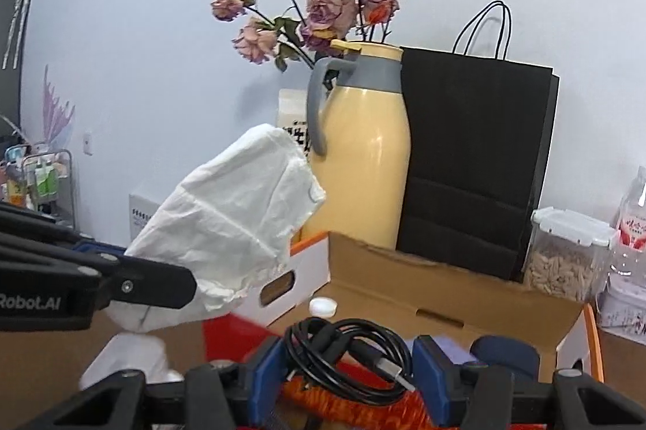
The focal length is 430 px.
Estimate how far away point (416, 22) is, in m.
0.69
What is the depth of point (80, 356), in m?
0.34
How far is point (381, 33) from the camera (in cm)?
59.0
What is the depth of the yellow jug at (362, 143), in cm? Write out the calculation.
Actual span: about 13.2 cm
Edges: (310, 142), (409, 145)
Apparent span = sqrt((409 - 310)^2 + (145 - 142)^2) = 99 px
Depth = focal length * actual span / apparent span = 430 * 13.2 / 99 = 57.3 cm
